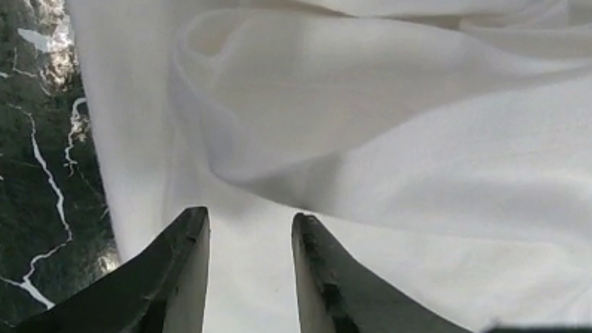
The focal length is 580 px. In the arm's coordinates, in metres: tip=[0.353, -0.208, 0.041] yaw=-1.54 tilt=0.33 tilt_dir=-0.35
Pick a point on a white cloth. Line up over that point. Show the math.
White cloth: pixel (525, 167)
Where the gripper would land: (243, 186)
Gap right in the picture ≈ 0.073 m
Gap up in the picture ≈ 0.012 m
Picture right, in the arm's axes = (cos(yaw), sin(yaw)) = (cos(-1.54), sin(-1.54)) = (0.031, -1.000)
Picture up, in the arm's axes = (-sin(yaw), cos(yaw)) = (1.000, 0.031)
Move = gap right × picture right + gap up × picture up = 0.073 × (0.031, -1.000) + 0.012 × (1.000, 0.031) = (0.014, -0.073) m
Goal = tip + move = (0.353, -0.208) + (0.014, -0.073) = (0.367, -0.281) m
Length of the move = √(0.014² + (-0.073)²) = 0.074 m
Lined up before the move (within 0.02 m)? 0.074 ≥ 0.02, so no
